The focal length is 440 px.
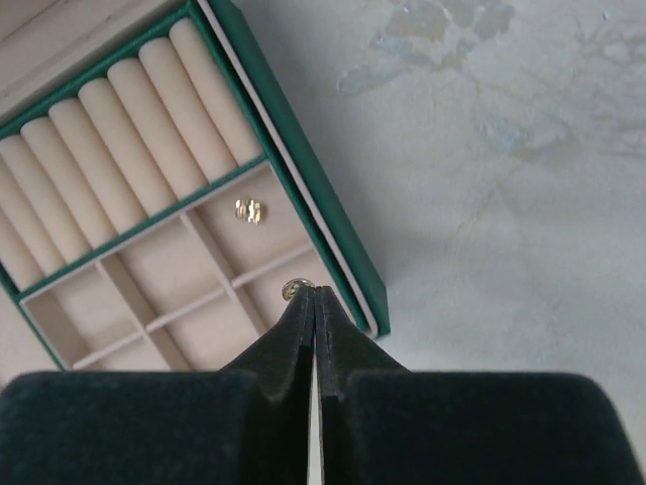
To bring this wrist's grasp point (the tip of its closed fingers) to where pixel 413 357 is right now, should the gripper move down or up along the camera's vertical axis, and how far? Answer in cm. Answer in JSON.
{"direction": "down", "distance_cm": 5.1}

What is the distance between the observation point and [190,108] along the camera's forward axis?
0.603 feet

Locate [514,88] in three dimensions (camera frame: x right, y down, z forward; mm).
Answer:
(97, -78, 222)

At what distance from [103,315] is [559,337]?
0.821 ft

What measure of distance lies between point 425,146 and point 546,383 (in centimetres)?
21.2

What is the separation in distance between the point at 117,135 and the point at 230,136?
2.00 inches

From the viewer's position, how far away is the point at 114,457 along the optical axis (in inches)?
1.18

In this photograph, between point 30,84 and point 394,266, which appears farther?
point 394,266

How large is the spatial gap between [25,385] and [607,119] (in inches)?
10.31

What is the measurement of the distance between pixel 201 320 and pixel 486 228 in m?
0.158

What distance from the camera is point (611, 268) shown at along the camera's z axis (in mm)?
238

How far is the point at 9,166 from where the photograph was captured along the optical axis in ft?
0.646

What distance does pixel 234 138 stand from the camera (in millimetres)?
184

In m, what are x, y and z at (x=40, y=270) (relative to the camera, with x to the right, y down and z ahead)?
(-0.136, 0.013, 0.208)

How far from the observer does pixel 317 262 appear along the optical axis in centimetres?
20.2

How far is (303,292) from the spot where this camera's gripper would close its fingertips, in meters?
0.012

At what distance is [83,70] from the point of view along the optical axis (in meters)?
0.183

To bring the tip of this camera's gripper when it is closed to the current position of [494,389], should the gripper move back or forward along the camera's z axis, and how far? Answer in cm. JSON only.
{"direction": "back", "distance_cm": 11.6}

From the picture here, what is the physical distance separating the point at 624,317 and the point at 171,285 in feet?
0.808

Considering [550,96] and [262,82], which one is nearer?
[262,82]

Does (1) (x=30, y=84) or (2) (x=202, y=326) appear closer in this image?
(1) (x=30, y=84)

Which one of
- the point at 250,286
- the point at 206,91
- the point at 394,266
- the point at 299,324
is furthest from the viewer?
the point at 394,266

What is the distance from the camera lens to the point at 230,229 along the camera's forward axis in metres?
0.206

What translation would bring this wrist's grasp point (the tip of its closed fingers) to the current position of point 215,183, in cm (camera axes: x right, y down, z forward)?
(-4.3, -4.3, 3.8)

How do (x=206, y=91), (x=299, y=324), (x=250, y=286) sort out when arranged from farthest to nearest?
(x=250, y=286) > (x=206, y=91) > (x=299, y=324)

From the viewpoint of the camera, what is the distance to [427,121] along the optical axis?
230 mm

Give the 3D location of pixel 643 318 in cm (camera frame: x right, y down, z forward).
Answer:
(17.9, 4.3, 24.3)
